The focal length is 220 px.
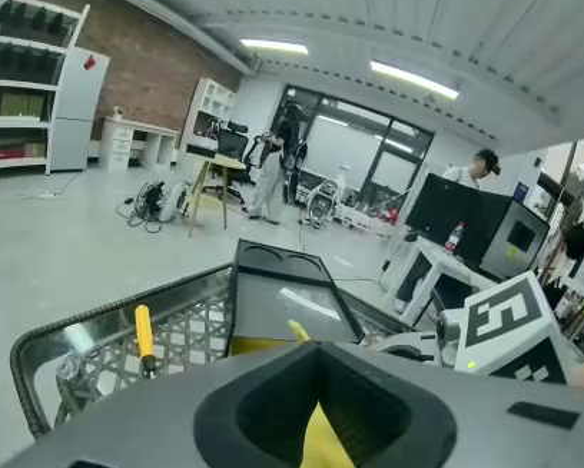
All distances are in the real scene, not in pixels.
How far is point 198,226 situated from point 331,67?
12.533ft

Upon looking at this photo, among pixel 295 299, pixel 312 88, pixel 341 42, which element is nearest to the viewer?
pixel 295 299

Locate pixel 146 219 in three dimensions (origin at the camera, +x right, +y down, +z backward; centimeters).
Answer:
(-130.6, -13.1, -177.1)

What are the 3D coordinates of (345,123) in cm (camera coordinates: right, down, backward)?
(108.5, -230.8, -412.9)

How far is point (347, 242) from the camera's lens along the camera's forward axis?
3152 millimetres

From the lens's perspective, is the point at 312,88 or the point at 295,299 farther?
the point at 312,88

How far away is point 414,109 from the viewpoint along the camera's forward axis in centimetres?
347.6

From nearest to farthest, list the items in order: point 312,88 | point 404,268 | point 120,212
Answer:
point 404,268 < point 120,212 < point 312,88

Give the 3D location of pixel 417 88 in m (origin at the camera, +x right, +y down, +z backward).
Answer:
(2.038, -2.471, -2.862)

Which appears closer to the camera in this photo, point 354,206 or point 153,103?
point 153,103

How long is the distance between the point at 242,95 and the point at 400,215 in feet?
14.630

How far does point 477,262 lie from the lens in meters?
0.961

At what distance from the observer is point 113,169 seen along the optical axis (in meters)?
2.652

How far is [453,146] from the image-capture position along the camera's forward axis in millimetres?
3302

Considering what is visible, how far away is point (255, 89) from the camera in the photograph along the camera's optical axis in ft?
14.664

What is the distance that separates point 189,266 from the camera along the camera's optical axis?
4.783ft

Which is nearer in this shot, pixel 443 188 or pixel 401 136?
pixel 443 188

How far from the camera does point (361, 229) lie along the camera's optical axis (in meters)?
4.066

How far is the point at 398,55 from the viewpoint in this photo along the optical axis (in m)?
2.269

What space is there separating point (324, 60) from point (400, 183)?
9.149ft

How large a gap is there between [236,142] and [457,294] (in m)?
3.341

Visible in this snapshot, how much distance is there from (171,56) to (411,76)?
3810 mm

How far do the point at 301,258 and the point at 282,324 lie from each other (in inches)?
8.00
